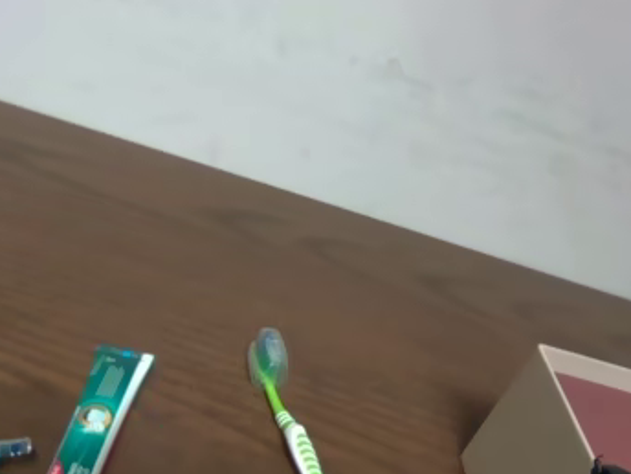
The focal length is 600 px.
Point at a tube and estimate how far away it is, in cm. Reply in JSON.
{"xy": [120, 370], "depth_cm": 32.5}
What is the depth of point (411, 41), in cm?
53.6
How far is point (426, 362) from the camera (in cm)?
43.8
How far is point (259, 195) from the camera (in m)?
0.59
